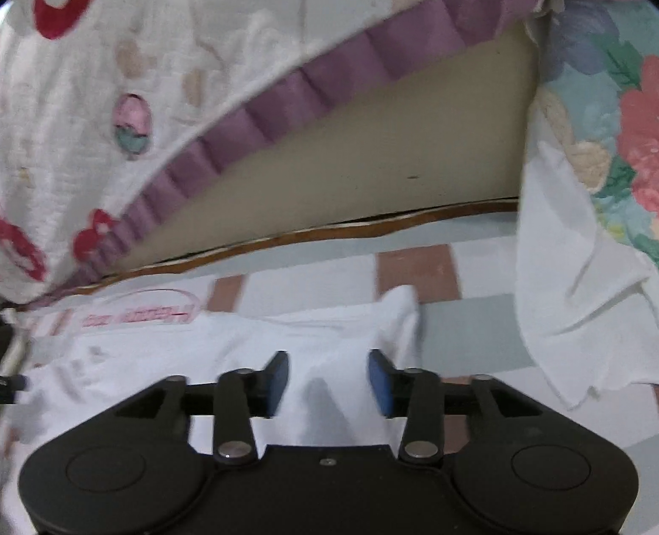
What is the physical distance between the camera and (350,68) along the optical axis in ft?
0.651

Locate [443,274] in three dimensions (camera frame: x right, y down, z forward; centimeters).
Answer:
(9.5, 0.5, 25.2)

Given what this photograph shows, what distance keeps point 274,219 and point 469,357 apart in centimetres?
24.4

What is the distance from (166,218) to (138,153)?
0.091 metres

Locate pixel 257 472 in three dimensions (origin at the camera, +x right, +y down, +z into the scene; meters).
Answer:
(-0.013, 0.038, 0.049)

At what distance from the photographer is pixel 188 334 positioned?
0.298 metres

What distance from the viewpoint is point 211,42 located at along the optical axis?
20.6 cm

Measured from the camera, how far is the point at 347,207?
32.3 centimetres

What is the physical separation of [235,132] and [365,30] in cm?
14.3

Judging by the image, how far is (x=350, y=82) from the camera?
20.7 centimetres

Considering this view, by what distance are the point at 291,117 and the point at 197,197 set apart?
0.150 meters

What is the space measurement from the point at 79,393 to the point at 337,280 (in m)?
0.346

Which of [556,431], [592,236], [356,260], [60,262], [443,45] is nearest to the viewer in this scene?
[556,431]

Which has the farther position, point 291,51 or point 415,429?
point 291,51

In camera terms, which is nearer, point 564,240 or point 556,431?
point 556,431

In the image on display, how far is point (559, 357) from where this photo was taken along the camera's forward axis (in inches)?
6.38

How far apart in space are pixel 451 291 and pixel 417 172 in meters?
0.119

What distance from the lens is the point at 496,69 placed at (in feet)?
0.629

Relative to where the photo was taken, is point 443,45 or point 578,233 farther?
point 578,233

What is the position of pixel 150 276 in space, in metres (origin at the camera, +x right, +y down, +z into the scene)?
(-0.264, 0.009, 0.415)

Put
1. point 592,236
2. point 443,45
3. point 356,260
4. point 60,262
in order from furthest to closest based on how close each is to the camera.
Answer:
1. point 60,262
2. point 356,260
3. point 592,236
4. point 443,45

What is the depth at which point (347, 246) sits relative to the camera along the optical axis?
0.314 meters

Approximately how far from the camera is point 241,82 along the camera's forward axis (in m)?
0.227
